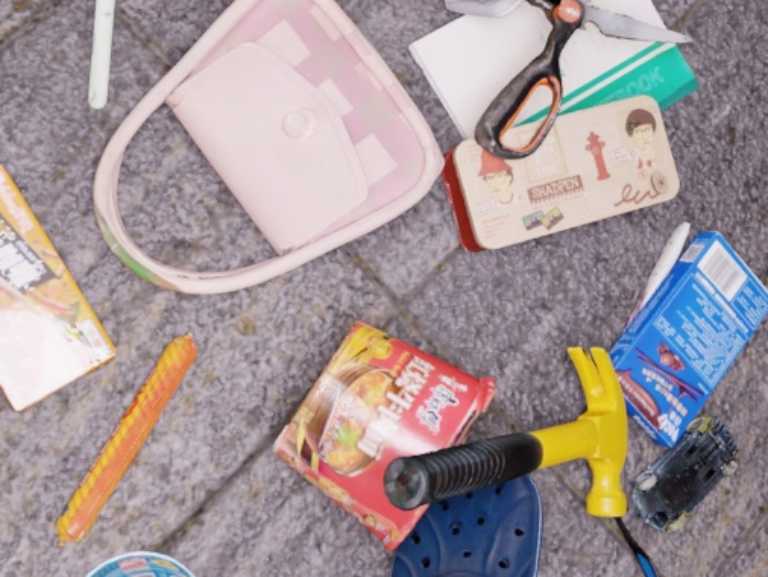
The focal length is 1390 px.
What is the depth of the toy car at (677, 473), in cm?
109.5
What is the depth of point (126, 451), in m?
0.94
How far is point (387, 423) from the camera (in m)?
0.92
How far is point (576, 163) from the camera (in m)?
1.04
